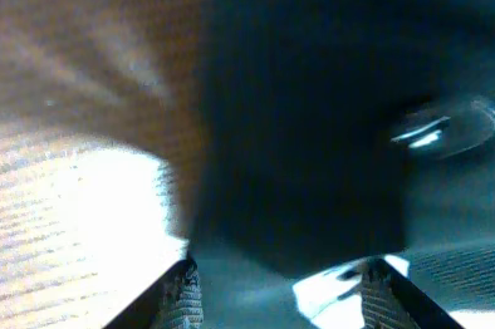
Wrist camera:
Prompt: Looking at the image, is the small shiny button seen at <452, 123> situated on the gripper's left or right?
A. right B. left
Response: A

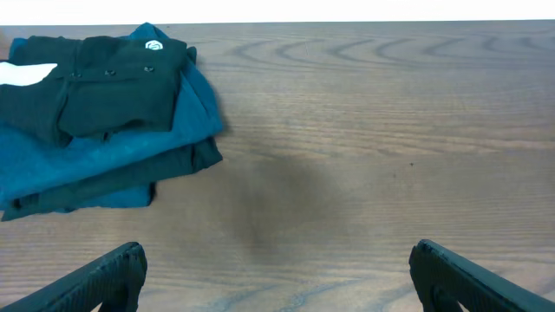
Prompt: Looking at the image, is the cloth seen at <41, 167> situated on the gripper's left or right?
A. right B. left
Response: B

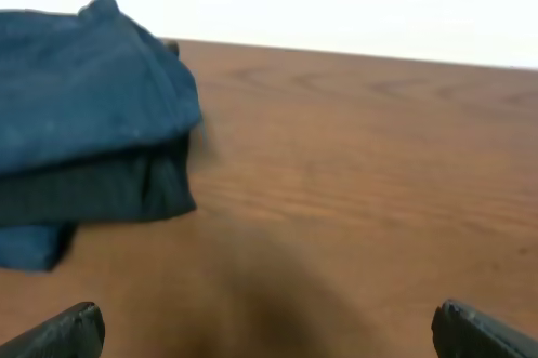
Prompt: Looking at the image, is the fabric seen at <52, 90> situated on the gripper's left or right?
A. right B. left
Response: B

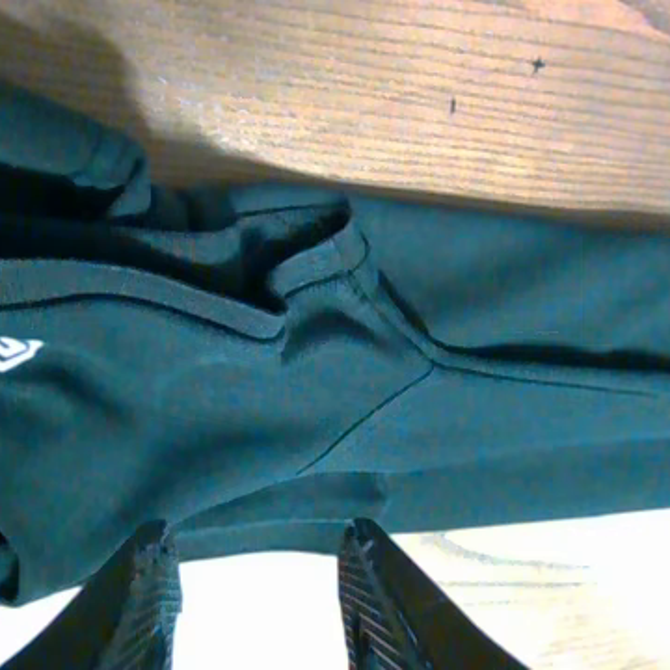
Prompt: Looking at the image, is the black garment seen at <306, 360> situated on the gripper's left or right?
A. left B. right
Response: B

